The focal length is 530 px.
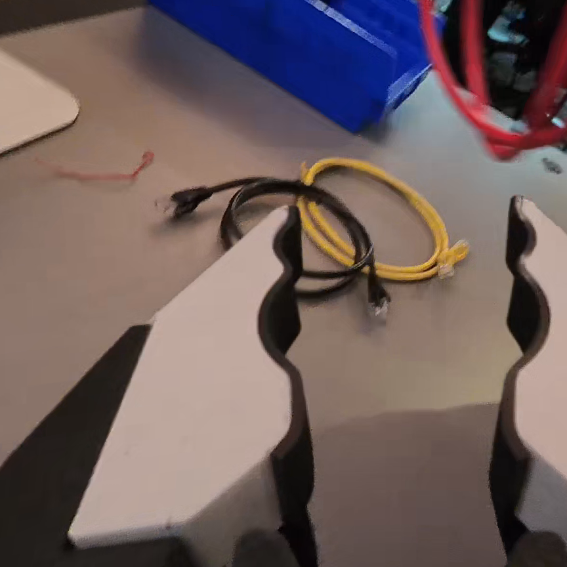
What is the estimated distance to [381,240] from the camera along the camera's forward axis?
46.0 cm

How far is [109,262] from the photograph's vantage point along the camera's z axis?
0.360 meters

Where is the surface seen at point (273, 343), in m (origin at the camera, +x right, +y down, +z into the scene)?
(0.000, 0.010, 0.097)

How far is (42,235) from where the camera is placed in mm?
360

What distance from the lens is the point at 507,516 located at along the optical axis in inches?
11.49

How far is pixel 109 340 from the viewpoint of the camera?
0.324 m

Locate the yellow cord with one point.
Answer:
(390, 216)

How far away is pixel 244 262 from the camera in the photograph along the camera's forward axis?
4.40 inches

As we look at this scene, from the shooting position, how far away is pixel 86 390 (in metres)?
0.089

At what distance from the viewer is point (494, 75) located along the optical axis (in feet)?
9.067
